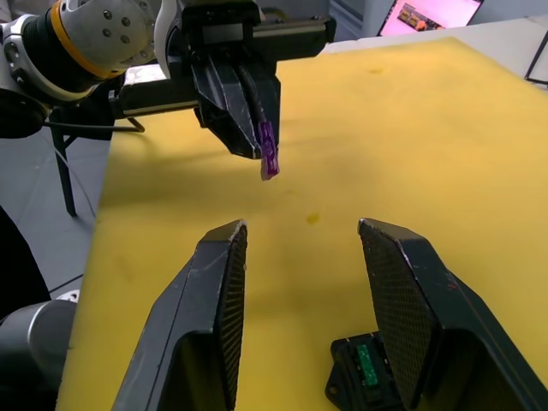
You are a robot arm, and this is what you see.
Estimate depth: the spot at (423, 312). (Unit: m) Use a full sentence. The camera is separated from the spot at (423, 312) by 0.063 metres.
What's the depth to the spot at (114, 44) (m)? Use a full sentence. Along the camera's viewing axis, the spot at (114, 44) is 0.235 metres out.
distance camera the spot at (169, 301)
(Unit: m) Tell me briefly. The scene depth at the spot at (169, 301) is 0.065 metres.
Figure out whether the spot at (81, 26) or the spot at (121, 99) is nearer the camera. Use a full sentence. Out of the spot at (121, 99) and the spot at (81, 26), closest to the camera is the spot at (121, 99).
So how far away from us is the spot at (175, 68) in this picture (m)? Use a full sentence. From the lens, the spot at (175, 68) is about 0.167 metres away.
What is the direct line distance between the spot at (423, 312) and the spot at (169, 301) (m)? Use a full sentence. The segment joining the spot at (423, 312) and the spot at (169, 301) has a length of 0.048 metres.
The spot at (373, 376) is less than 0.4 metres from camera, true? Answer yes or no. yes
